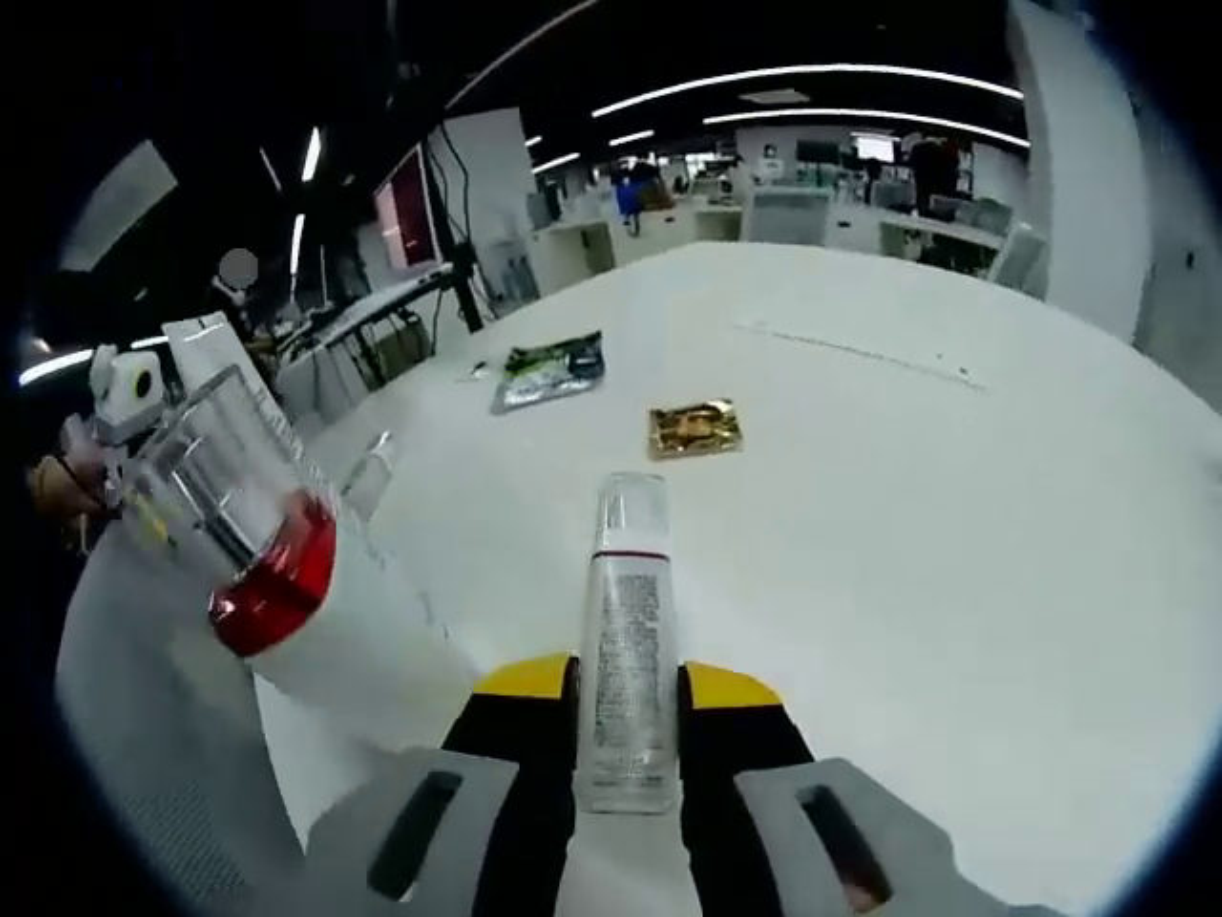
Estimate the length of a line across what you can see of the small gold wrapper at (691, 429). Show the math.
Real span ≈ 6.4 cm
Edges: (650, 436), (737, 422)
Span in the image = sqrt((737 - 650)^2 + (436 - 422)^2) = 88 px
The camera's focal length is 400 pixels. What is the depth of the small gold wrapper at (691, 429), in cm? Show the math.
Depth = focal length * real span / span in the image = 400 * 6.4 / 88 = 29.1 cm
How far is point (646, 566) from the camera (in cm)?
12.7
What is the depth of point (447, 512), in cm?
26.9
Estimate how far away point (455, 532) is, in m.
0.25
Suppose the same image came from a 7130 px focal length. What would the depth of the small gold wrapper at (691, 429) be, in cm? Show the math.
Depth = focal length * real span / span in the image = 7130 * 6.4 / 88 = 518.5 cm
